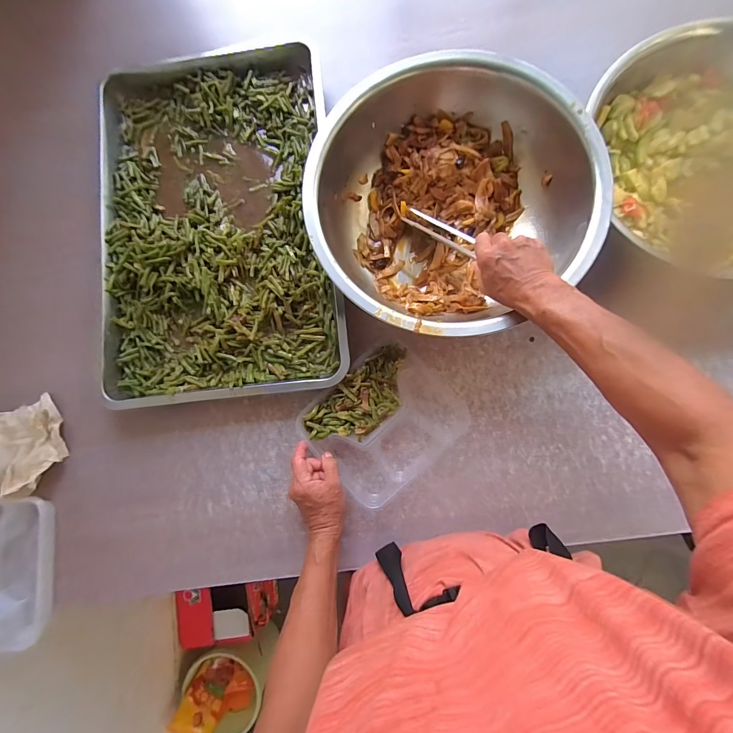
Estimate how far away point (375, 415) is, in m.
0.488
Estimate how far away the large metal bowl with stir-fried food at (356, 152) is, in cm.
49.3
